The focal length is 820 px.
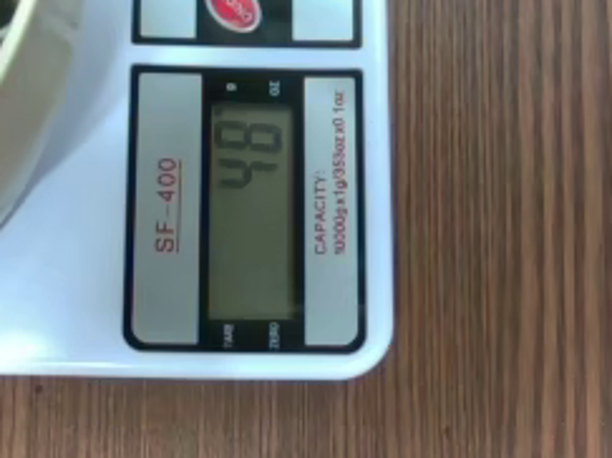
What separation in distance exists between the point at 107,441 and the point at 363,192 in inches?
3.51

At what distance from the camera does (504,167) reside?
0.214 m

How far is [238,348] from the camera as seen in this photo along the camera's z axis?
187 millimetres

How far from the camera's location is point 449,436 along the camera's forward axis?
204 mm

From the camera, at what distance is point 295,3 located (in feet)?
0.662

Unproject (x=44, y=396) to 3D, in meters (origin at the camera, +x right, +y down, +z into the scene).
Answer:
(-0.067, 0.043, 0.204)

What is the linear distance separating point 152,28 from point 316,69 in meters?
0.041

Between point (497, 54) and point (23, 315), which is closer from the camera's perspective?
point (23, 315)

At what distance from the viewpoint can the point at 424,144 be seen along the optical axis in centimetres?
21.5

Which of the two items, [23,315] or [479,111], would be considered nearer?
[23,315]

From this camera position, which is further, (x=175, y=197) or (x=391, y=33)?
(x=391, y=33)

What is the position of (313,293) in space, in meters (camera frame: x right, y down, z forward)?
(0.001, 0.015, 0.191)

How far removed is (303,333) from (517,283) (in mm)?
58

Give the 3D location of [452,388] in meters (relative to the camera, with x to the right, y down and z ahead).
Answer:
(0.035, 0.039, 0.205)

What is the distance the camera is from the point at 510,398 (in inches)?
8.09

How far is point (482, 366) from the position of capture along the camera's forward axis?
0.677ft

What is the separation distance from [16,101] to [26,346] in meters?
0.082

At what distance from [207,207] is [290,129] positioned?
1.08 inches

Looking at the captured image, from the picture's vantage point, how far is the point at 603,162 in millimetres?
215

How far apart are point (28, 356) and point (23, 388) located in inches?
0.98

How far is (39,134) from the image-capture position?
14.1 centimetres
